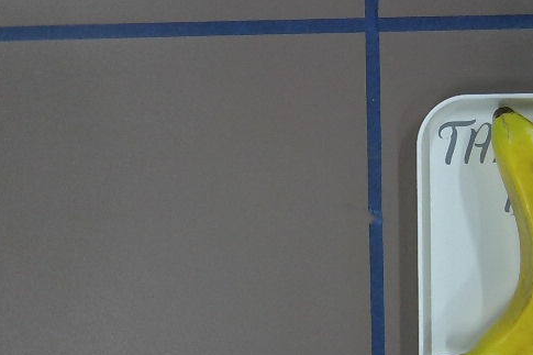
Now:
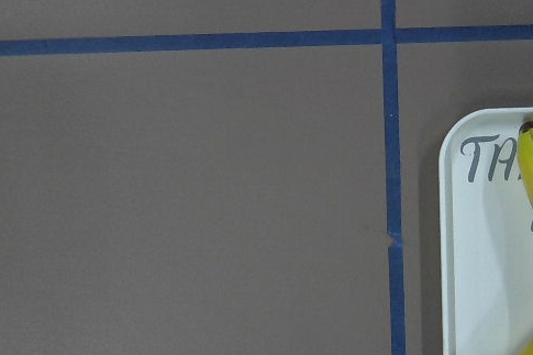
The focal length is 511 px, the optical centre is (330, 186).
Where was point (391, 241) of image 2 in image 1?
[372, 218]
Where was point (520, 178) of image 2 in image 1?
[494, 161]
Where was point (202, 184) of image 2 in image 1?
[196, 162]
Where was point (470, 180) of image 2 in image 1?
[447, 163]
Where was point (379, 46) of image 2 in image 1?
[362, 34]
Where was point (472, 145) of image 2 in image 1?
[449, 129]
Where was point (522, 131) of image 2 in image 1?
[495, 116]
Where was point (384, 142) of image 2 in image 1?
[366, 125]
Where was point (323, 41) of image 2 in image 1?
[310, 29]
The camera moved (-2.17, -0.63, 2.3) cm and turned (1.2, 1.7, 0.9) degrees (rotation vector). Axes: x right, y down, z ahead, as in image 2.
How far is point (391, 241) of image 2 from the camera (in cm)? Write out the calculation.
Match in image 1: (372, 218)
Lens distortion: small
With the camera's turn undone = (372, 218) rotated by (-1.2, -1.7, -0.9) degrees = (357, 228)
Shift in x = 357 − 391 = -34 px
Pixels from centre = 357 − 330 = 27 px
Depth = (focal length × move right − pixels from centre × move ahead) / shift = (511 × (-2.17) − 27 × 2.3) / (-34) = (-1108.87 − 62.1) / (-34) = -1170.97 / (-34) = 34.4 cm
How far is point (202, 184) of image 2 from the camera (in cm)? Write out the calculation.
Match in image 1: (196, 162)
Lens distortion: small
With the camera's turn undone = (196, 162) rotated by (-1.2, -1.7, -0.9) degrees = (179, 175)
Shift in x = 179 − 202 = -23 px
Pixels from centre = 179 − 330 = -151 px
Depth = (focal length × move right − pixels from centre × move ahead) / shift = (511 × (-2.17) − (-151) × 2.3) / (-23) = (-1108.87 − (-347.3)) / (-23) = -761.57 / (-23) = 33.1 cm
